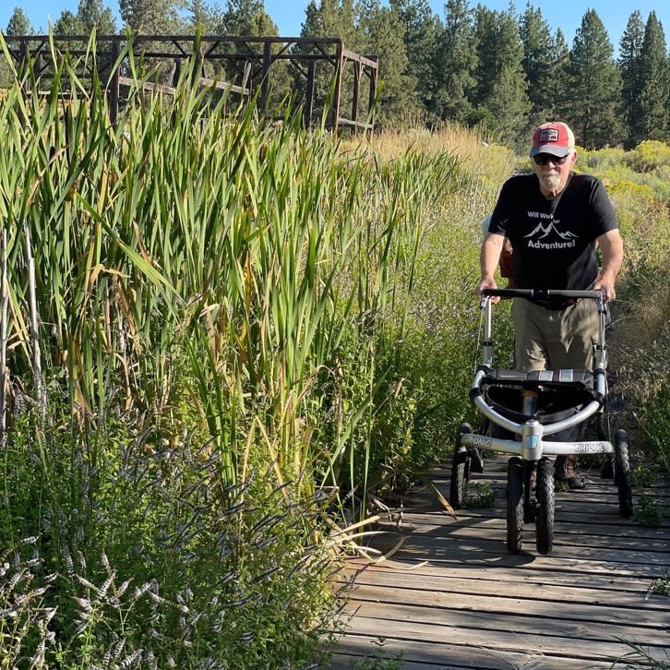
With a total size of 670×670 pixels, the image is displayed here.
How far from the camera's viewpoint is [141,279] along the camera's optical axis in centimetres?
347

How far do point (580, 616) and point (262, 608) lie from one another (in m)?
1.35

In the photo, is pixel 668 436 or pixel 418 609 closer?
pixel 418 609

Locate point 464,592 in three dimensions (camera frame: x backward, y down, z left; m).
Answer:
(-3.92, 1.01, -0.51)

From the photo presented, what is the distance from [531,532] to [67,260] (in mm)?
2459

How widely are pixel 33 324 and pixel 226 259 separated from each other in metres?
0.75

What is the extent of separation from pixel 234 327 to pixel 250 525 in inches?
27.7

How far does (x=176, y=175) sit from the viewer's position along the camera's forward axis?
355cm

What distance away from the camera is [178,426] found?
3.45m

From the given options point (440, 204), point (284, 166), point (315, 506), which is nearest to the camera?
point (315, 506)

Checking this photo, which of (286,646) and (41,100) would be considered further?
(41,100)

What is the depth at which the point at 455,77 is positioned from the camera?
256 feet

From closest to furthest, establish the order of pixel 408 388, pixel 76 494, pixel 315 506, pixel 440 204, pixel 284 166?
pixel 76 494
pixel 315 506
pixel 284 166
pixel 408 388
pixel 440 204

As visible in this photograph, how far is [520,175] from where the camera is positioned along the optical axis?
4.89m

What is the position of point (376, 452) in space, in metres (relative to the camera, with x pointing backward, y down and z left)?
(-4.82, 0.56, -0.20)

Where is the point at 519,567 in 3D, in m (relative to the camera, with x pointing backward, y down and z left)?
(-4.19, 0.97, -0.77)

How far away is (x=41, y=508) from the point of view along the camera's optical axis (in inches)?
116

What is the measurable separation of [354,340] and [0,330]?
1664mm

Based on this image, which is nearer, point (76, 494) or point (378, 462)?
point (76, 494)

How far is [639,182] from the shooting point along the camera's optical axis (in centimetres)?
2377

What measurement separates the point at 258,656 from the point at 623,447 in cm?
246

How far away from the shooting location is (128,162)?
12.0 ft

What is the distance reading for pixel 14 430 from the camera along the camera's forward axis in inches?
129
